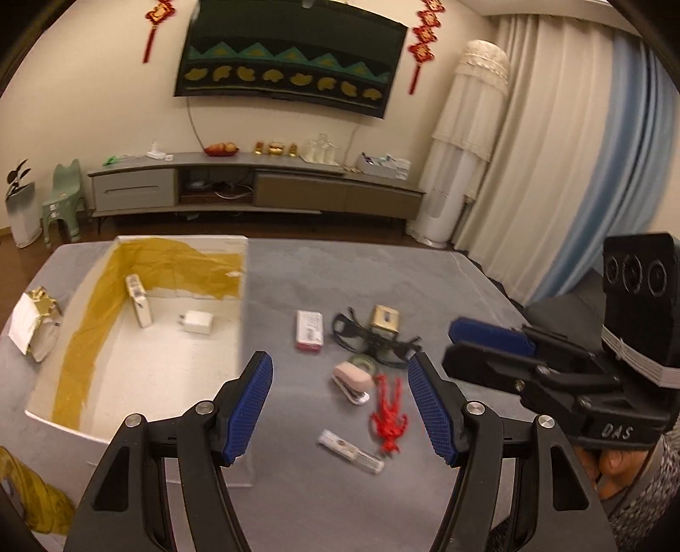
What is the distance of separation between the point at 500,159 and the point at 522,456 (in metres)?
2.122

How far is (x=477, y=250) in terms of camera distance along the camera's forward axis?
1.904 metres

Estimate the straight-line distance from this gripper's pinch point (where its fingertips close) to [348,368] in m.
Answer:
0.206

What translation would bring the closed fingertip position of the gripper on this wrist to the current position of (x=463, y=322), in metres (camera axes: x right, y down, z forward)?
(0.077, -0.013, 0.017)

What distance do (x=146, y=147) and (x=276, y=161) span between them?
95.6 centimetres

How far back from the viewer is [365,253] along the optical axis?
2.166ft

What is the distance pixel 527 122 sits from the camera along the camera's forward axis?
4.015ft

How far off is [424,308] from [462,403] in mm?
475

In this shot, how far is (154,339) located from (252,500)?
10.39 inches

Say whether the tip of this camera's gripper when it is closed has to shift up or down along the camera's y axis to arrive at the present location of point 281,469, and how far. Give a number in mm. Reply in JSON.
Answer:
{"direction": "down", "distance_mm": 164}

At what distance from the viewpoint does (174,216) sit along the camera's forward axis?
151.1 centimetres

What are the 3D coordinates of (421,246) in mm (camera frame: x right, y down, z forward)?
(630, -320, 1937)

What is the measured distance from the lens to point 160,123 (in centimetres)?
114.8

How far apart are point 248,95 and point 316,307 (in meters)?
1.507

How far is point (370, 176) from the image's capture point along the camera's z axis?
1.748 metres

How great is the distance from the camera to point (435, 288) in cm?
60.6

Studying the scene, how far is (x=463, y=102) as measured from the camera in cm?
133.3

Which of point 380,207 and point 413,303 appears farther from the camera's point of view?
point 380,207

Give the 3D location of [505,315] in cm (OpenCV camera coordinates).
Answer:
(43.2, 7.3, 58.4)

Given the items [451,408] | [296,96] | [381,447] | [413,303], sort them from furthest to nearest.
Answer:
1. [296,96]
2. [413,303]
3. [381,447]
4. [451,408]

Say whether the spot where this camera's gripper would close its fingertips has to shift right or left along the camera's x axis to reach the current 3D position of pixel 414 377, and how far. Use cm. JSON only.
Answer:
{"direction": "right", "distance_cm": 3.3}

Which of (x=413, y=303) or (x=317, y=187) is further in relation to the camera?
(x=317, y=187)

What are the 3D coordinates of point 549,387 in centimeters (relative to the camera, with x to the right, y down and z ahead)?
(8.7, 4.1, 7.6)

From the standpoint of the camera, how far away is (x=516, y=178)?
1.466 meters

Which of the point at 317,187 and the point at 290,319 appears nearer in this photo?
the point at 290,319

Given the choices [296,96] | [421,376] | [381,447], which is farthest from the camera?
[296,96]

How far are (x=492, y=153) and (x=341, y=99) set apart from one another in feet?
3.895
